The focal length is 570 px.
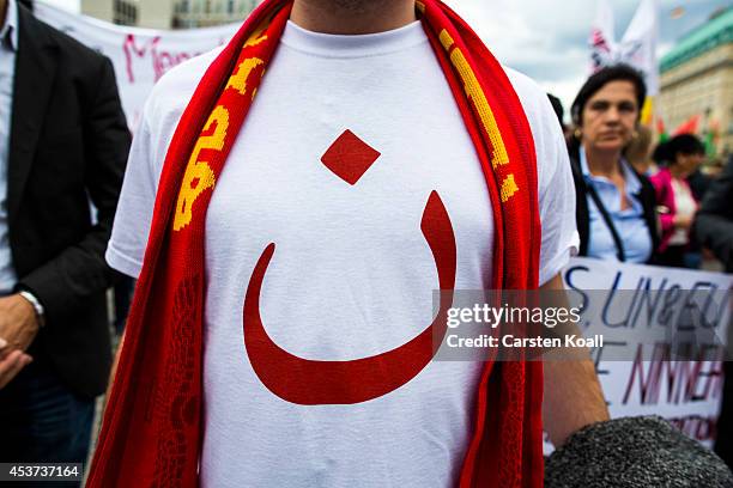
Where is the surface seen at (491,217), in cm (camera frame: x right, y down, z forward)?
(21, -4, 95)

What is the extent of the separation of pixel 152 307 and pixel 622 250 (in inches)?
89.8

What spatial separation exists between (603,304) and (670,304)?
40 cm

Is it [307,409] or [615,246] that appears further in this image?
[615,246]

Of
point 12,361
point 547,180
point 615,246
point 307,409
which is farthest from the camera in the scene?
point 615,246

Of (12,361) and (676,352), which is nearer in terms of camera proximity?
(12,361)

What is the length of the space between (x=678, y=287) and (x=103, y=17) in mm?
4202

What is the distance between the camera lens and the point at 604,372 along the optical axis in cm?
263

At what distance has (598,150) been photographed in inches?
118

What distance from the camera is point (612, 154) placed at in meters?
3.01

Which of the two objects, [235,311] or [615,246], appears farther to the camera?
[615,246]

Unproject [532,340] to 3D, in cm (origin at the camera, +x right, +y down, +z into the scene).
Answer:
(32, 18, 108)

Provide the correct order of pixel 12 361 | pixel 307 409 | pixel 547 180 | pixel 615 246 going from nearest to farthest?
pixel 307 409
pixel 547 180
pixel 12 361
pixel 615 246

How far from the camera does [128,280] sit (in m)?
3.93

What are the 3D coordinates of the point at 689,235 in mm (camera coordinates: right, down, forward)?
(1864, -52, 3295)

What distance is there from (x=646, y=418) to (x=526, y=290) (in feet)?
1.31

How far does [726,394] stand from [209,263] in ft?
8.96

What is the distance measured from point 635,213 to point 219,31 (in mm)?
3105

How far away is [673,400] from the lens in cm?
279

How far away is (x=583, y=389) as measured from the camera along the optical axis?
119 centimetres

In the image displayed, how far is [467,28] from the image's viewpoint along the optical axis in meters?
1.12

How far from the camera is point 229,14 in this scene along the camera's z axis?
11.7m

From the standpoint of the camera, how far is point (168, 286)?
3.26 ft
